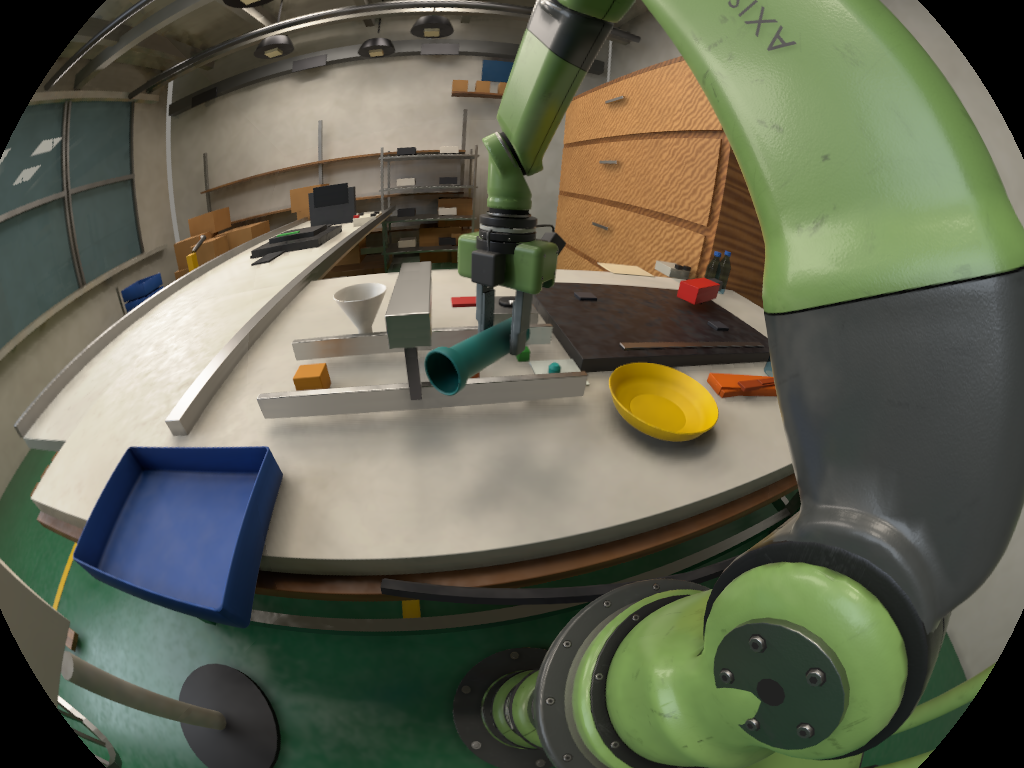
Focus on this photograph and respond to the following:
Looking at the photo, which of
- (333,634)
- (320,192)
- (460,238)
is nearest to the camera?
(460,238)

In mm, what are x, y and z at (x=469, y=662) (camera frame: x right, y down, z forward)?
(-132, 862, 788)

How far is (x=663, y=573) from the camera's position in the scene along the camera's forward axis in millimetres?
917

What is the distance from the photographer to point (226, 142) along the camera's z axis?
2.753 metres

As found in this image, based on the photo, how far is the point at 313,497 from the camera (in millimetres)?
398

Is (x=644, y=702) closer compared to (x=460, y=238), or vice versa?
(x=644, y=702)

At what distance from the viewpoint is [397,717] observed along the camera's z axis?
59.8 cm

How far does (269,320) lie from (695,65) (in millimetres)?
1121

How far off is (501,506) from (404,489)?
0.444ft

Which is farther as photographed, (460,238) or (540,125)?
(460,238)

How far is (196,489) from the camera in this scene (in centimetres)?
35.1

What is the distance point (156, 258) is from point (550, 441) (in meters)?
6.139

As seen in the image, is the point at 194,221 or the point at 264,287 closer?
the point at 264,287

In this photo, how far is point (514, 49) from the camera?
9.729 feet

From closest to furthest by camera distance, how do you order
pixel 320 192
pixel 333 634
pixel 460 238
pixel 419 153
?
1. pixel 460 238
2. pixel 333 634
3. pixel 320 192
4. pixel 419 153

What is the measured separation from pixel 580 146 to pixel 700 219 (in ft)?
5.839

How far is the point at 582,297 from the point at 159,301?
2279 millimetres

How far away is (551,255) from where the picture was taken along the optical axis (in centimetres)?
33.7

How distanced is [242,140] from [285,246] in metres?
3.684

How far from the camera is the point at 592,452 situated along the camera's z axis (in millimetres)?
516

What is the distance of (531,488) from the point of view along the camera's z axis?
45.2 cm

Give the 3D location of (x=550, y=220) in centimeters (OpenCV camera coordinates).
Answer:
(59.5, -252.6, 476.9)

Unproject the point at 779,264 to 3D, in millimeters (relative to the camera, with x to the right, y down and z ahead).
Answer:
(66, -29, 61)
